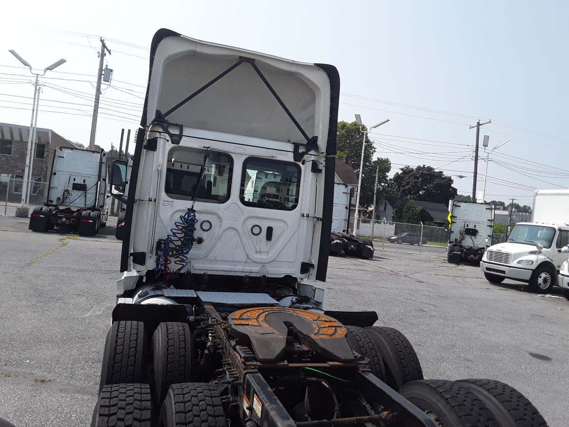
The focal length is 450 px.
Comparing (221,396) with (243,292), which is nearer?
(221,396)

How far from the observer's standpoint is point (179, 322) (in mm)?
3711

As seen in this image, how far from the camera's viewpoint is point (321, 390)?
2789 mm

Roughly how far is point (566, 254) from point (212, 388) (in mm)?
16709

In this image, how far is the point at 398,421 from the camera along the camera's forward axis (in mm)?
2355

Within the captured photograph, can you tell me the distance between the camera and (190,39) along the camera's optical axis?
4711 millimetres

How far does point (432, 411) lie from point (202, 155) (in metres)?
3.36

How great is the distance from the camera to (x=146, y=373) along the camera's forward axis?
3363 mm

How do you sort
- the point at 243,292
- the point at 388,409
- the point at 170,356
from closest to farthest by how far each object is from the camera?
the point at 388,409, the point at 170,356, the point at 243,292

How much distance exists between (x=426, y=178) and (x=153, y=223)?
79.2 m

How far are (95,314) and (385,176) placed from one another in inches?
2611

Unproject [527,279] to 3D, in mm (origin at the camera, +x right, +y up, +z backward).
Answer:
(8191, -2218, -15195)

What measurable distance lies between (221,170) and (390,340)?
8.22 ft

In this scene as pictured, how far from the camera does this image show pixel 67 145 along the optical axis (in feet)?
151

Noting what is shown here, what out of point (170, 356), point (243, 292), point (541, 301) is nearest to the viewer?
point (170, 356)

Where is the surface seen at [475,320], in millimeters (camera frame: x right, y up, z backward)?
(3977, -2218, -9375)

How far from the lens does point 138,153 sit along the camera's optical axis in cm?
448

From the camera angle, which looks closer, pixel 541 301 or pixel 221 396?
pixel 221 396

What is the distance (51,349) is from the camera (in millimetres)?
5164

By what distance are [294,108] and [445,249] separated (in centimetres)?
3566

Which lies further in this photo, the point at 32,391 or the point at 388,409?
the point at 32,391

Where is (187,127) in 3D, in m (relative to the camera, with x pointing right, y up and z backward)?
(-1.02, 0.90, -4.71)

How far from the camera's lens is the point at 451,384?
2.62 metres
